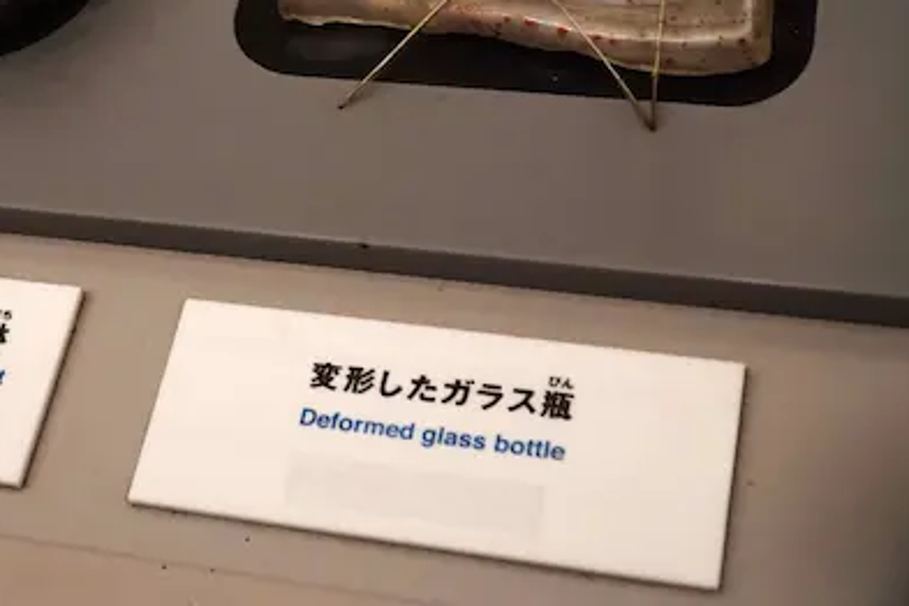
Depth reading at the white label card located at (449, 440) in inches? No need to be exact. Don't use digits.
Twenty-nine inches.

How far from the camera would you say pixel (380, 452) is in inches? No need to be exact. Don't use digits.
Twenty-nine inches.

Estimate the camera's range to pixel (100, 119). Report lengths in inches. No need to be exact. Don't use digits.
Thirty-two inches.

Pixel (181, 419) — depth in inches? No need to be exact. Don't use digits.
Thirty inches.

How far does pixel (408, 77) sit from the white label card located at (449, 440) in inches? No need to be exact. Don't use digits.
Six inches.

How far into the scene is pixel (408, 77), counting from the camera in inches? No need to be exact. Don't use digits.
Thirty-two inches.

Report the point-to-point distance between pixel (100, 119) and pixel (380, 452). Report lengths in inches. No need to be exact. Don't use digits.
Six inches.

